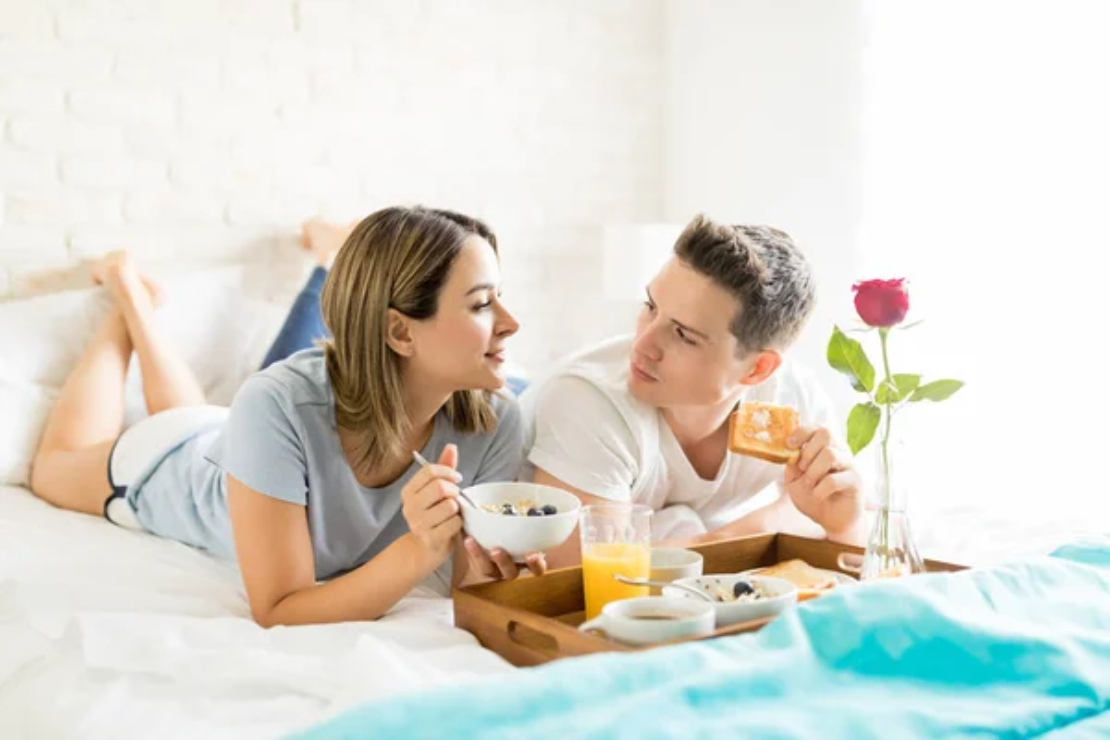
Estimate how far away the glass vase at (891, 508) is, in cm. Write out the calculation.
Edge pixels: (888, 412), (917, 573)
Real size ~ 21.4 cm
Size in the image = sqrt((917 - 888)**2 + (573 - 412)**2) = 164 px
Focal length ~ 1110 px
Depth = focal length * real size / size in the image = 1110 * 21.4 / 164 = 144.8 cm
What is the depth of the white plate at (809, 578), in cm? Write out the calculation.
Edge pixels: (761, 568), (856, 582)
Real size ~ 13.4 cm
Size in the image = sqrt((856 - 761)**2 + (582 - 568)**2) = 96 px
Depth = focal length * real size / size in the image = 1110 * 13.4 / 96 = 154.9 cm
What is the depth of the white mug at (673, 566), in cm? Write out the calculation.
Edge pixels: (651, 564), (703, 564)
Real size ~ 7.0 cm
Size in the image = 703 - 651 = 52 px
Depth = focal length * real size / size in the image = 1110 * 7.0 / 52 = 149.4 cm
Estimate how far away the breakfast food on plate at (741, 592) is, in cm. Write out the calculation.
Edge pixels: (711, 591), (762, 589)
Real size ~ 6.1 cm
Size in the image = sqrt((762 - 711)**2 + (591 - 589)**2) = 51 px
Depth = focal length * real size / size in the image = 1110 * 6.1 / 51 = 132.8 cm
